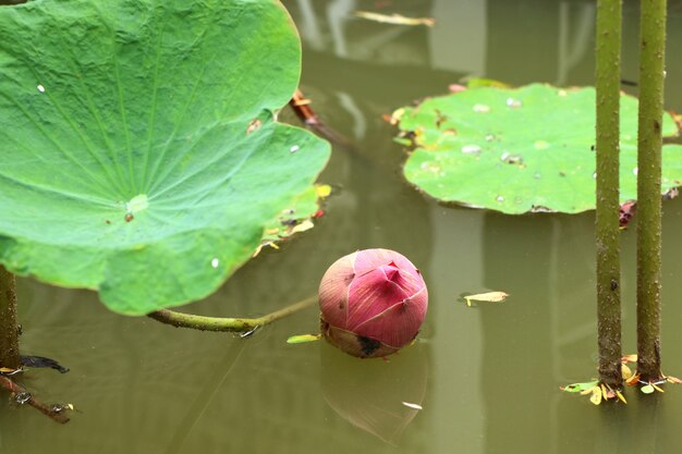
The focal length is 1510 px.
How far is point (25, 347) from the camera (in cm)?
95.3
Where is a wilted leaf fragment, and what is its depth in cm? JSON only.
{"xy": [396, 19], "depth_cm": 154.5}
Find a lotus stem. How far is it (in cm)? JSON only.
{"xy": [228, 321], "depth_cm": 91.6}
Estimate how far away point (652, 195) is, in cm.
84.0
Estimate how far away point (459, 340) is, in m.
0.945
